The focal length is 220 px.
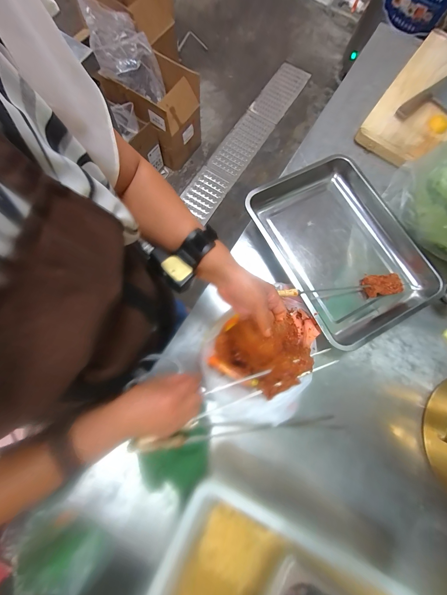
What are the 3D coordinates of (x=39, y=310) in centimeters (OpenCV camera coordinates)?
(-14.2, 1.0, 17.1)

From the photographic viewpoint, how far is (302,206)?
551mm

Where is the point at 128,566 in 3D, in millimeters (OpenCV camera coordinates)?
(-395, 1122, 925)

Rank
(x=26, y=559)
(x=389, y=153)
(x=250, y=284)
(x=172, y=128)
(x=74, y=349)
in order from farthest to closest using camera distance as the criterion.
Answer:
1. (x=172, y=128)
2. (x=26, y=559)
3. (x=389, y=153)
4. (x=250, y=284)
5. (x=74, y=349)

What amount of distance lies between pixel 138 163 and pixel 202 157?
56.34 inches

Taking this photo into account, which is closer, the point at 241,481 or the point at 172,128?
the point at 241,481

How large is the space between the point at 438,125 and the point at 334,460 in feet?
2.81

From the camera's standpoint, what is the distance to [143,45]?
1.08 meters

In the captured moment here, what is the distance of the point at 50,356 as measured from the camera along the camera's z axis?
0.18 metres

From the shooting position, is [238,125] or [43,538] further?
[238,125]

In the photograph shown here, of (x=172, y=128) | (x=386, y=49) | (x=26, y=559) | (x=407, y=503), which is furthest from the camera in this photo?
(x=172, y=128)

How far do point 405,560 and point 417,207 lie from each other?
2.201ft

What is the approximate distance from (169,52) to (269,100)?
0.78 meters

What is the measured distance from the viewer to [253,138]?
60.64 inches

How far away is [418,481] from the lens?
429 mm

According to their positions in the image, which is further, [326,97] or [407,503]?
[326,97]

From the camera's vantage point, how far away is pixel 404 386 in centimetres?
46.3

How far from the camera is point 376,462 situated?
432mm

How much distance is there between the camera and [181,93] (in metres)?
1.23

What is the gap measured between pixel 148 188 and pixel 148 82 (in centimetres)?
126.3

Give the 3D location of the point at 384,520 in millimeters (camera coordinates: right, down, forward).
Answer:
(301, 418, 415)

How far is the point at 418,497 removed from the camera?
422mm

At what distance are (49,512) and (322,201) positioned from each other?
1.31 meters
